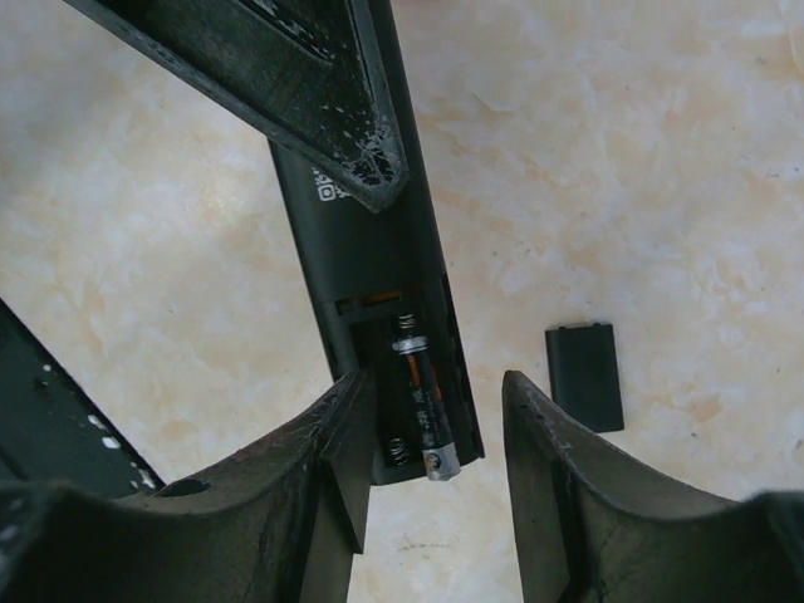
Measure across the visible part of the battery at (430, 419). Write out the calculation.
Real span ≈ 5.2 cm
Opposite edges: (402, 315), (447, 480)
Apparent span = √((447 - 402)² + (480 - 315)²) = 171 px
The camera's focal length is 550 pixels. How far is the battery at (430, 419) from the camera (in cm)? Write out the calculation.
Depth = focal length · real span / apparent span = 550 · 5.2 / 171 = 16.7 cm
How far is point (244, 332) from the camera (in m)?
0.335
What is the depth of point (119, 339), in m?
0.341
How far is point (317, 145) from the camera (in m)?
0.128
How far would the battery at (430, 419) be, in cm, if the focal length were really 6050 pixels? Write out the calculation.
Depth = focal length · real span / apparent span = 6050 · 5.2 / 171 = 184.0 cm
